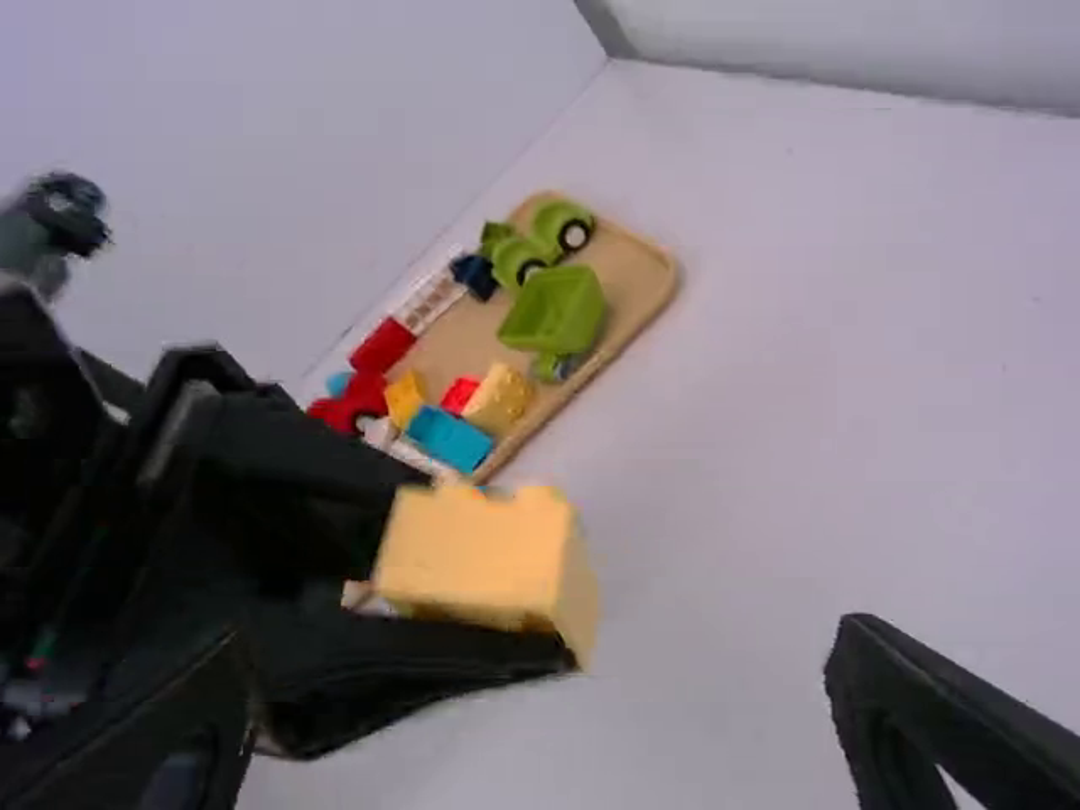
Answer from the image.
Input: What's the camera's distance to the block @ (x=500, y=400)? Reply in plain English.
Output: The block @ (x=500, y=400) has a depth from the camera of 47.3 cm.
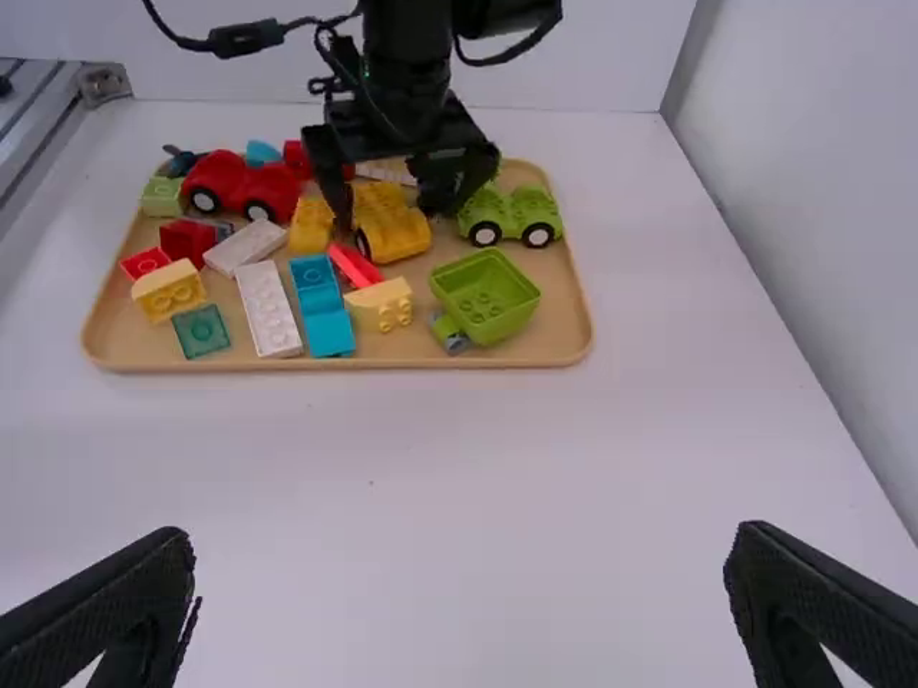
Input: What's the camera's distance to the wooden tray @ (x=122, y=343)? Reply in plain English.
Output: The wooden tray @ (x=122, y=343) has a depth from the camera of 41.0 cm.
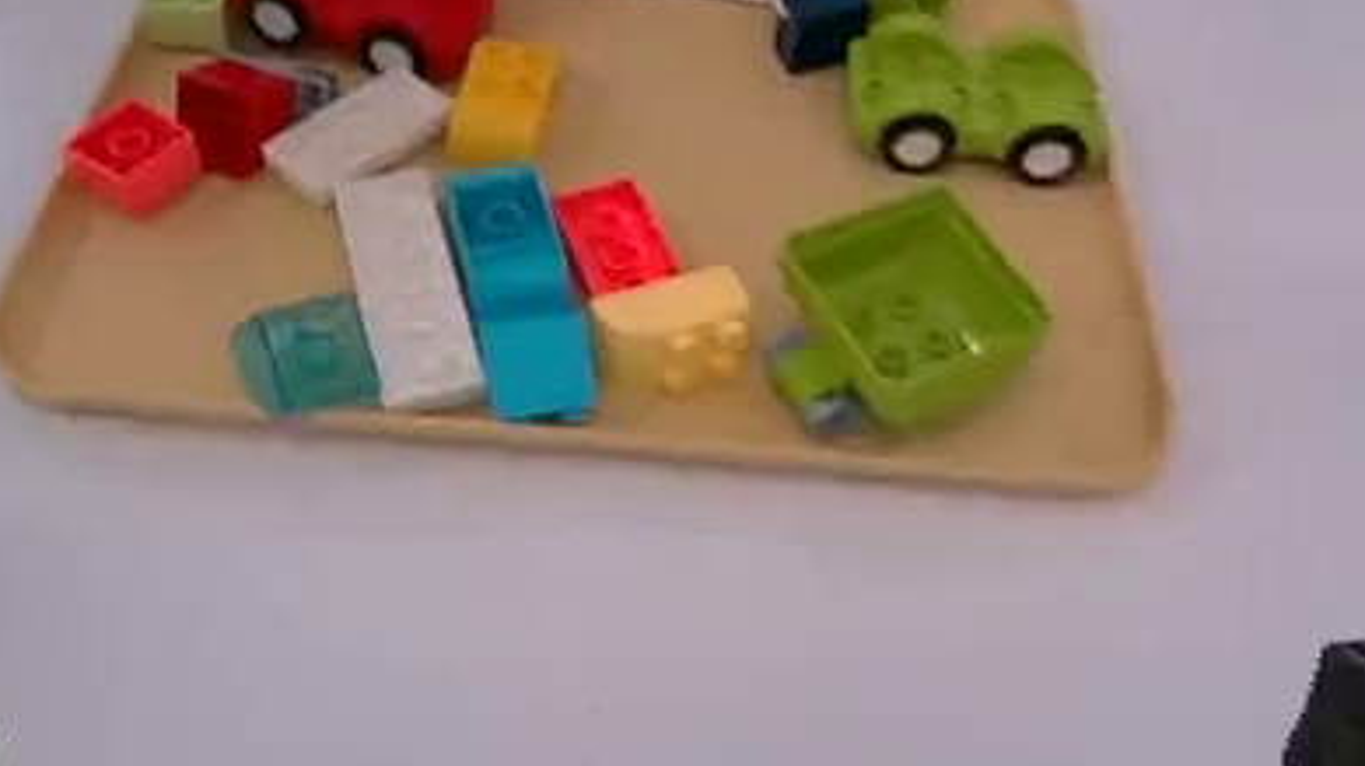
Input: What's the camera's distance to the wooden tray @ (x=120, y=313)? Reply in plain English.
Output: The wooden tray @ (x=120, y=313) has a depth from the camera of 45.2 cm.
